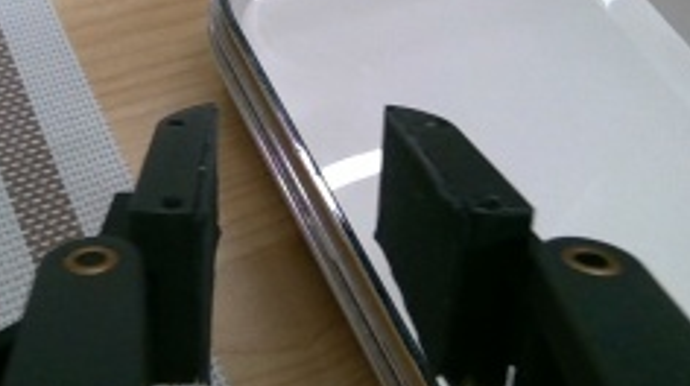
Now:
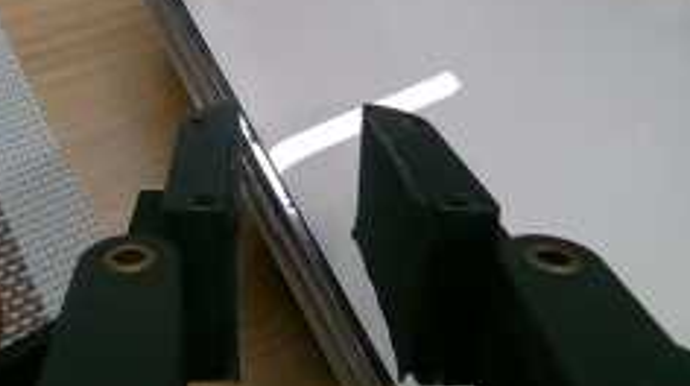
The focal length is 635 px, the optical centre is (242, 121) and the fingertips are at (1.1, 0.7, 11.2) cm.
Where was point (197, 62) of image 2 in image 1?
[264, 104]
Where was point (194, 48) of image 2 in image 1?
[262, 90]
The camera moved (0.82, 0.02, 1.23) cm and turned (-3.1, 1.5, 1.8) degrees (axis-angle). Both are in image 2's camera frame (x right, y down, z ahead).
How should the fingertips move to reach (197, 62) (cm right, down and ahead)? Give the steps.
In image 1: (264, 104)
Lens distortion: small
With the camera's turn undone = (264, 104) rotated by (3.1, -1.5, -1.8) degrees = (246, 69)
Parallax in x = 246 - 197 = 49 px
Pixels from centre = 246 - 242 = 4 px
Depth = (focal length * move right - pixels from centre * move ahead) / parallax = (635 * 0.82 - 4 * 1.23) / 49 = (520.7 - 4.92) / 49 = 515.78 / 49 = 10.5 cm
Right of the camera = (x - centre x) * depth / focal length = (197 - 242) * 10.5 / 635 = -0.7 cm
Down from the camera = (y - centre y) * depth / focal length = (62 - 121) * 10.5 / 635 = -1.0 cm
Offset = (right, down, depth) - fingertips = (-0.7, -1.0, 10.5) - (1.1, 0.7, 11.2) = (-1.8, -1.7, -0.7) cm
Between the fingers? maybe
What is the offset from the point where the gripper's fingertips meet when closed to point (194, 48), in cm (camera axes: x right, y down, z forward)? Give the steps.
In image 1: (262, 90)
Lens distortion: small
With the camera's turn undone = (262, 90) rotated by (3.1, -1.5, -1.8) degrees = (244, 55)
Parallax in x = 244 - 194 = 50 px
Pixels from centre = 244 - 242 = 2 px
Depth = (focal length * move right - pixels from centre * move ahead) / parallax = (635 * 0.82 - 2 * 1.23) / 50 = (520.7 - 2.46) / 50 = 518.24 / 50 = 10.4 cm
Right of the camera = (x - centre x) * depth / focal length = (194 - 242) * 10.4 / 635 = -0.8 cm
Down from the camera = (y - centre y) * depth / focal length = (48 - 121) * 10.4 / 635 = -1.2 cm
Offset = (right, down, depth) - fingertips = (-0.8, -1.2, 10.4) - (1.1, 0.7, 11.2) = (-1.9, -1.9, -0.8) cm
Between the fingers? no
